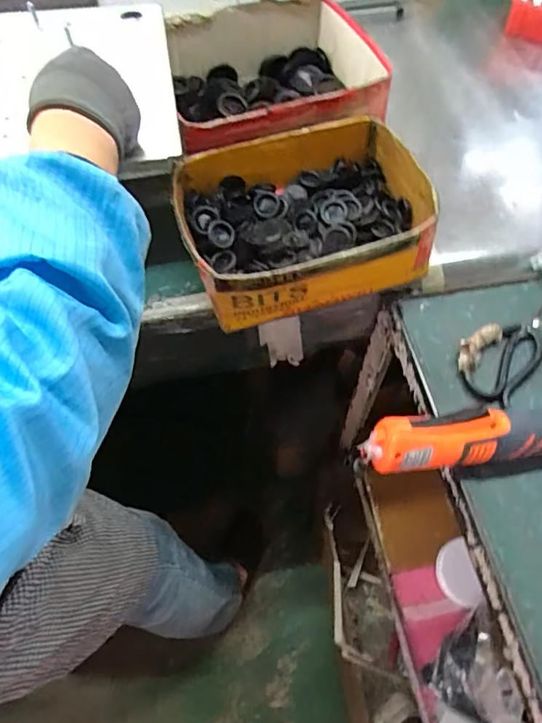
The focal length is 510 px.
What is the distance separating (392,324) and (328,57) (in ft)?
1.29

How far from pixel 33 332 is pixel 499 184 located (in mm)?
592

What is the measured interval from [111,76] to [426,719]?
2.791 feet

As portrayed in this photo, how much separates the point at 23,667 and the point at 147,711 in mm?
716

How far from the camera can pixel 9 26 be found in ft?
1.77

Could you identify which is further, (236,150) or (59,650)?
(236,150)

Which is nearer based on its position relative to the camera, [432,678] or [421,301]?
[421,301]

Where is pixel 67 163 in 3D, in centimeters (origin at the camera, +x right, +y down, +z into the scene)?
(-12.3, -12.1, 31.3)

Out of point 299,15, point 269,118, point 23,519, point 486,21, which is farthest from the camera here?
point 486,21

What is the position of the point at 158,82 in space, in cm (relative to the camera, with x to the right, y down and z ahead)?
(-11.5, -28.9, 53.0)

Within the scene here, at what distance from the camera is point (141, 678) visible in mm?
1031

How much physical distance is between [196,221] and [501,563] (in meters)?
0.42

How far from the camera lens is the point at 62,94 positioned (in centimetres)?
38.1

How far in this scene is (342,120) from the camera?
22.09 inches

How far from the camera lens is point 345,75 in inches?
26.43

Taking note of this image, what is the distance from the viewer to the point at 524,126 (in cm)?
68.4

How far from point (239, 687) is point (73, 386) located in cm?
97.6

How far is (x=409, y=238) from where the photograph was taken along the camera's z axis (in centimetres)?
46.4

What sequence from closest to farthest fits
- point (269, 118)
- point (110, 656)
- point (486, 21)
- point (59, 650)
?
1. point (59, 650)
2. point (269, 118)
3. point (486, 21)
4. point (110, 656)

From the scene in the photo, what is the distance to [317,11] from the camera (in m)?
0.64

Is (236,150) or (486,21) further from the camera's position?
(486,21)

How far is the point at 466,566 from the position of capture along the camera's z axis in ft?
2.51

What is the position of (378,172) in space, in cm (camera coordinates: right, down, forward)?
(12.4, -21.8, 57.6)
